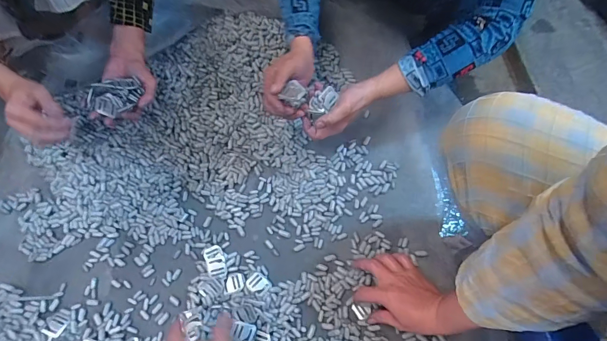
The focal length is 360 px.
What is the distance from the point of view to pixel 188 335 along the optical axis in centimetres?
52.9

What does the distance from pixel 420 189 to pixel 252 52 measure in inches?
16.41

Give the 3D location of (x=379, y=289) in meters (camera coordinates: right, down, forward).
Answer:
(0.107, 0.167, 0.500)

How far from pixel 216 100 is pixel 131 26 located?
192 millimetres

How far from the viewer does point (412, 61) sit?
1.799ft

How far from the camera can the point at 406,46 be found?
0.768 m

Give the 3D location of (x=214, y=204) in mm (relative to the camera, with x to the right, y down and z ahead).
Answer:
(-160, 62, 641)

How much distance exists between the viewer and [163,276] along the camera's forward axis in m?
0.593

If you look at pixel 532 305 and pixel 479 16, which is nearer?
pixel 532 305

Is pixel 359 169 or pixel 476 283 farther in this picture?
pixel 359 169

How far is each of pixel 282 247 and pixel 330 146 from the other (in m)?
0.203

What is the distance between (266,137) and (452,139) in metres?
0.388

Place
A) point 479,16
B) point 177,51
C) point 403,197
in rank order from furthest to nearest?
point 177,51 > point 403,197 > point 479,16

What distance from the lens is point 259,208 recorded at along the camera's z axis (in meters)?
0.634

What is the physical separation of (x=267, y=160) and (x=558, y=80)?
28.34 inches

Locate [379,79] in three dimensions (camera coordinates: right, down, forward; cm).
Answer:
(12.1, -14.4, 56.4)

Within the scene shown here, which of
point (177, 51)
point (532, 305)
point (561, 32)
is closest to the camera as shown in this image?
point (532, 305)

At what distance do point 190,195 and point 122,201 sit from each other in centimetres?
11.7

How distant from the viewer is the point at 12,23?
0.590 meters

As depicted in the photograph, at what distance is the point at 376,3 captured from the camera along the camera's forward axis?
81.9 centimetres

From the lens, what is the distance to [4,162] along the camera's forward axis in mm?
664

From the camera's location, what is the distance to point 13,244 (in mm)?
610
